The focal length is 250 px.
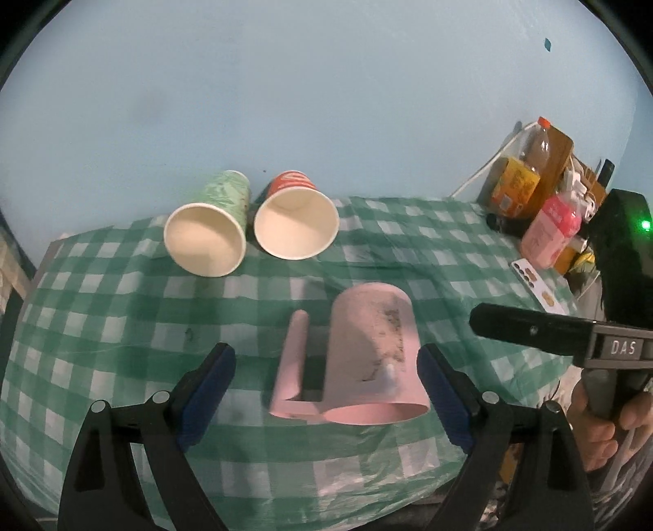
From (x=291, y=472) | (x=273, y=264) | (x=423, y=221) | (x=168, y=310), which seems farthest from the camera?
(x=423, y=221)

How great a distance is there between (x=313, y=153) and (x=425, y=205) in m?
0.23

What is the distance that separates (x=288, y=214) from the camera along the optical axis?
297 mm

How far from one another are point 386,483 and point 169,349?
8.50 inches

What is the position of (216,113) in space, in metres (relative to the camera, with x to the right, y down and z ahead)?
(-0.133, -0.200, 0.242)

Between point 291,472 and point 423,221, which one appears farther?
point 423,221

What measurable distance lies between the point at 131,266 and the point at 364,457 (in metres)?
0.32

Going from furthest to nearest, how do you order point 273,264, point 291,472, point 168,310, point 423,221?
point 423,221 > point 273,264 > point 168,310 > point 291,472

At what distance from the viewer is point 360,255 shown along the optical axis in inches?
12.13

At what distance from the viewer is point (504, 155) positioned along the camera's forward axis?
0.40 meters

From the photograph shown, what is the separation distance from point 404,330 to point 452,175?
1.321ft

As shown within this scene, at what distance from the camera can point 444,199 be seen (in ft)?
1.48

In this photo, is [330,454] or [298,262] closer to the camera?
[330,454]

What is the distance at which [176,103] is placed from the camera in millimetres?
211

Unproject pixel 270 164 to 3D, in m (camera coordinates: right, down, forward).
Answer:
(-0.076, -0.155, 0.322)

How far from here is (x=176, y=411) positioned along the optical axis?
61mm

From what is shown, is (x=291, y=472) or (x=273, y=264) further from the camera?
(x=273, y=264)

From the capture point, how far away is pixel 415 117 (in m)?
0.31

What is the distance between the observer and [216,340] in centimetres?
20.5

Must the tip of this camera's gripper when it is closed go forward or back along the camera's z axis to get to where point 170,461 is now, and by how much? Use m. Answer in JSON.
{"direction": "back", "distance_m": 0.089}

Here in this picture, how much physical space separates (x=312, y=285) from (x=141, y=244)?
233mm

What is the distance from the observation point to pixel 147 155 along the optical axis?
24.4 centimetres

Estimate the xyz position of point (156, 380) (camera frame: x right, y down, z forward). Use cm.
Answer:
(-14.5, 9.0, 16.6)

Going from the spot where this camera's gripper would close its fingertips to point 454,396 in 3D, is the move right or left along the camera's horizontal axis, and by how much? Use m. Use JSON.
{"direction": "right", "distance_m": 0.046}

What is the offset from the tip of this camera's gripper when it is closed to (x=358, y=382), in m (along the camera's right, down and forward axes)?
(0.020, 0.028, 0.006)

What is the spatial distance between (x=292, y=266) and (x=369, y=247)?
10.6 centimetres

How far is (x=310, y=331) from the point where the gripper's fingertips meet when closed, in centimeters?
10.0
